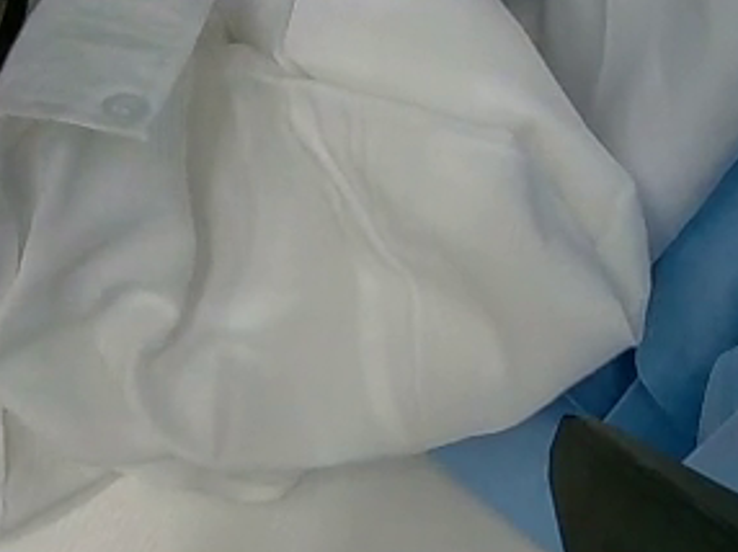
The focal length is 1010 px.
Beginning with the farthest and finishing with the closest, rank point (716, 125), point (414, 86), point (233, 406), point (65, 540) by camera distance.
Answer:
1. point (65, 540)
2. point (233, 406)
3. point (414, 86)
4. point (716, 125)

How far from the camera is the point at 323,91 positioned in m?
0.285

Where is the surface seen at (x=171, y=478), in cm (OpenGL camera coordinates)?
(-7.4, -7.6, -37.3)

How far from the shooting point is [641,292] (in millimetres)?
265

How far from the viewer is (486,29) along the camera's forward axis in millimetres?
275

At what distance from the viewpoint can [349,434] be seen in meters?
0.308

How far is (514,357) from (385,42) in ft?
0.304

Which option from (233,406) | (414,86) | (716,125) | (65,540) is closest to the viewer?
(716,125)

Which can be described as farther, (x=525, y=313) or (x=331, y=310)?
(x=331, y=310)

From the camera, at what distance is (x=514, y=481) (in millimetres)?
330

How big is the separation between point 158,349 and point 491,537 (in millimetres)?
144

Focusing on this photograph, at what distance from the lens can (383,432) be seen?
30.6 cm

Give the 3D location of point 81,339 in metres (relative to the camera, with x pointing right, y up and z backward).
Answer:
(-0.084, -0.018, -0.287)

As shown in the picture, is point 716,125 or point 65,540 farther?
point 65,540

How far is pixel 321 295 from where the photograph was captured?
11.65 inches

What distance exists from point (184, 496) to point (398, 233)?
15.2cm

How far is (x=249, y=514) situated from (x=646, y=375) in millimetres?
157

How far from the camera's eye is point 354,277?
29.4cm

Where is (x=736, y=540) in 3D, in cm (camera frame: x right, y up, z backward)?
(3.4, -2.5, -9.7)

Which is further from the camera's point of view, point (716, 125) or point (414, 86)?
point (414, 86)

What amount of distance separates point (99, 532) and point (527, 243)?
0.677ft

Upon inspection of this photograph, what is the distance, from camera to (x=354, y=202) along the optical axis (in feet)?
0.942

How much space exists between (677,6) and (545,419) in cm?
13.6
